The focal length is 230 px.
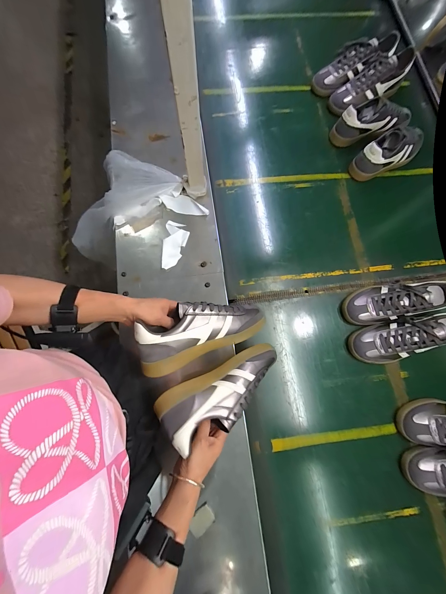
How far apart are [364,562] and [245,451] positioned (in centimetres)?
43.7

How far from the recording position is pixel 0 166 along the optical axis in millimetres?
1485

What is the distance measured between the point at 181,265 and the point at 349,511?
2.247 ft

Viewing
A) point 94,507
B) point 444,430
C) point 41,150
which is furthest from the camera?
point 41,150

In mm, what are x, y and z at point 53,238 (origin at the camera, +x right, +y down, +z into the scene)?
(-1023, -351, 1380)

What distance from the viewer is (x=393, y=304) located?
55.0 centimetres

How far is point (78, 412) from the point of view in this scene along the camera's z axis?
0.763ft

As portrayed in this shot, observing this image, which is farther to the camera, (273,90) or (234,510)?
(273,90)

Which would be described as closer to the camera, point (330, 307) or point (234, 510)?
point (234, 510)

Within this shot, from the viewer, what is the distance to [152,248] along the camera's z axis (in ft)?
1.989

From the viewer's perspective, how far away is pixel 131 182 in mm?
633

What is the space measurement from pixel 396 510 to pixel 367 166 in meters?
0.871

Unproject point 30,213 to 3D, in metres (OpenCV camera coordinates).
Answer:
(-1.171, -0.510, 1.392)

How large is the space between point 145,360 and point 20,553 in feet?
0.774

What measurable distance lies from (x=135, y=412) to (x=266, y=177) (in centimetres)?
70.6

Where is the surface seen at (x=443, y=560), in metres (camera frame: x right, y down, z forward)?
(0.485, 0.579, 0.503)

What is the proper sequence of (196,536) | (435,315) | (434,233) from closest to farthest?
(196,536)
(435,315)
(434,233)

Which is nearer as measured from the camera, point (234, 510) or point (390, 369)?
point (234, 510)

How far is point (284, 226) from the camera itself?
0.664m

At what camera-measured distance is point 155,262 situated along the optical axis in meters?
0.589

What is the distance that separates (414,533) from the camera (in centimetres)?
55.0

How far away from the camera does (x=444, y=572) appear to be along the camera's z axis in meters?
0.498

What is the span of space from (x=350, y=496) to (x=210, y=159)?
3.163 feet
